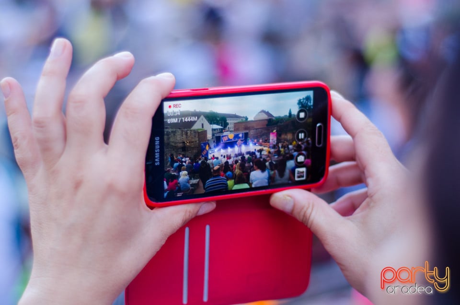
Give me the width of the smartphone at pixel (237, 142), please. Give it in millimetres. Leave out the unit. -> 85
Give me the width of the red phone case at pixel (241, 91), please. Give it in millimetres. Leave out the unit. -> 90
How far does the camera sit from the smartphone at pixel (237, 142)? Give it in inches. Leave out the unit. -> 15.1
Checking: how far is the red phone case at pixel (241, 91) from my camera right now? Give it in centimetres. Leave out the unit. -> 37.2
